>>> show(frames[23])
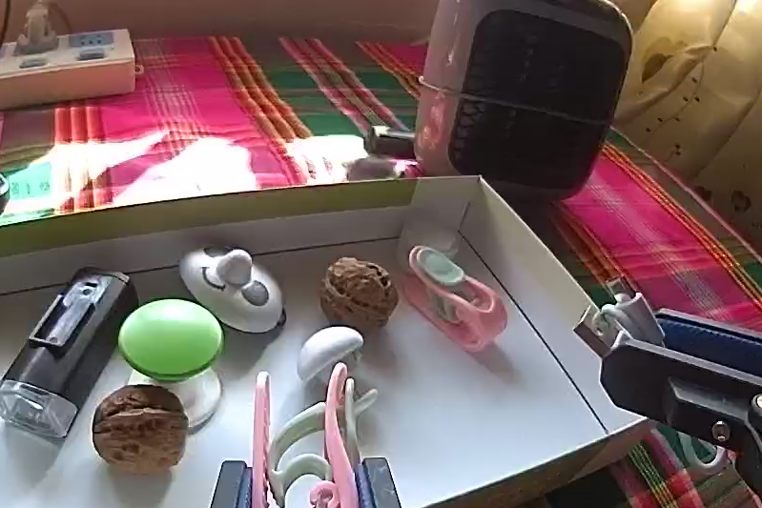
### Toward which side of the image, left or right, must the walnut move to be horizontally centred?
right

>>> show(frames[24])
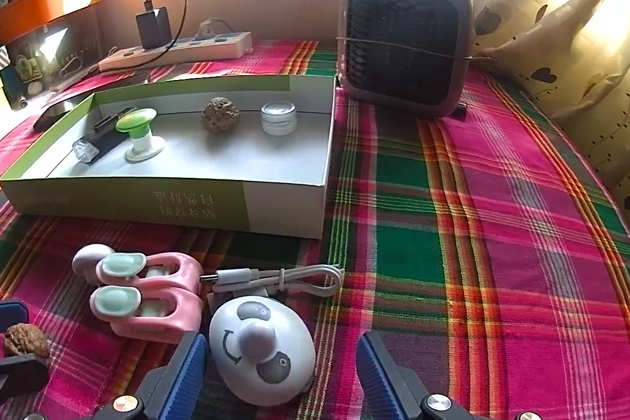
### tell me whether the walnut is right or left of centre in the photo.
left

